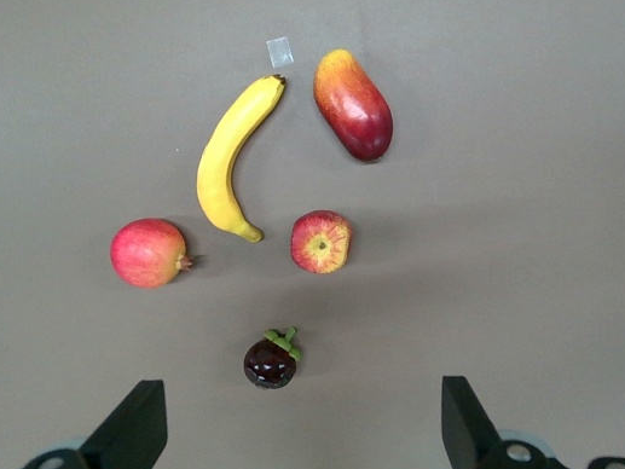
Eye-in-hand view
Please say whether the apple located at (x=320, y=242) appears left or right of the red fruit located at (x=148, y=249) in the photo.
Right.
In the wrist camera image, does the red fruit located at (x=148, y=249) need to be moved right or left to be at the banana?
Right.
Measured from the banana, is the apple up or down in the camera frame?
Down.
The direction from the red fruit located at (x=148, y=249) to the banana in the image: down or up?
Up.
